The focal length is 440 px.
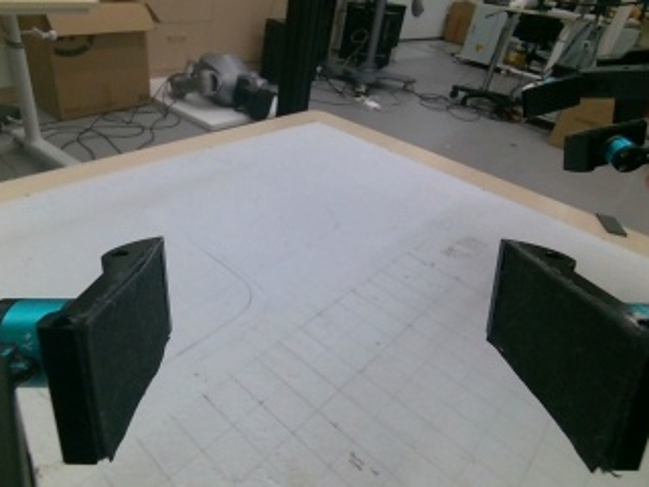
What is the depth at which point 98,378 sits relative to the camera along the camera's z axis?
0.065m

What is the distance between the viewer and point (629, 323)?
67 millimetres

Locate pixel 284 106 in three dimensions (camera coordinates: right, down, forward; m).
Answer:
(-0.136, -0.461, 1.475)

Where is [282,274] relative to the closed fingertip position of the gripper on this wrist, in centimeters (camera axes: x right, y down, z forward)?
(-3.1, 1.6, 21.6)

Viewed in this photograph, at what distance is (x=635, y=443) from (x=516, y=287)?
0.116 feet

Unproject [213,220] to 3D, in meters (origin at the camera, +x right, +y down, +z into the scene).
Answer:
(-0.097, -0.020, 0.377)

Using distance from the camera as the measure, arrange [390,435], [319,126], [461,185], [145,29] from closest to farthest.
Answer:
1. [390,435]
2. [461,185]
3. [319,126]
4. [145,29]

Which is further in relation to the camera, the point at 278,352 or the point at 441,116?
the point at 441,116

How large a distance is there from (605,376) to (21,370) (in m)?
0.093

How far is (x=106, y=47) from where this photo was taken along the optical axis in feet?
6.825

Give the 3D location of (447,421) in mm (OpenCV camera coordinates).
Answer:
(67, 98, 248)

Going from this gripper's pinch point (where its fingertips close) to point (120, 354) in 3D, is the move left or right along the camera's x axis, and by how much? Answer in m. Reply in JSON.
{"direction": "left", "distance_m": 0.035}

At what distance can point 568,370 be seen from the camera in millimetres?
79

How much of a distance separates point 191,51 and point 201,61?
475 mm

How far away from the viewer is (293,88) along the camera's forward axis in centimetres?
143.6

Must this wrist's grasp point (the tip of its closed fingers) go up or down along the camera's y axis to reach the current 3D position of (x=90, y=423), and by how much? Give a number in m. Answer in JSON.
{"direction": "down", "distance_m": 0.020}

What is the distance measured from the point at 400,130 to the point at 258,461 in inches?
106.96

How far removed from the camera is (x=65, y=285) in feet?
0.918

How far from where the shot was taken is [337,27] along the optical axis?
153.65 inches

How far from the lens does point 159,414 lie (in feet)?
0.714

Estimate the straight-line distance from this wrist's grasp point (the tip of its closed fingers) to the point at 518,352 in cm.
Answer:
4.7

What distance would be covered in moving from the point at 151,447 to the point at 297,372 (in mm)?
88

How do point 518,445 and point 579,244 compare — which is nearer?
point 518,445

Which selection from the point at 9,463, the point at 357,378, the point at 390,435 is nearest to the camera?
the point at 9,463

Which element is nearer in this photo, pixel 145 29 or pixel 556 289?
pixel 556 289

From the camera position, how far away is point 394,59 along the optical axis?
4.500m

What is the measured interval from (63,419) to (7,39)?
1935 mm
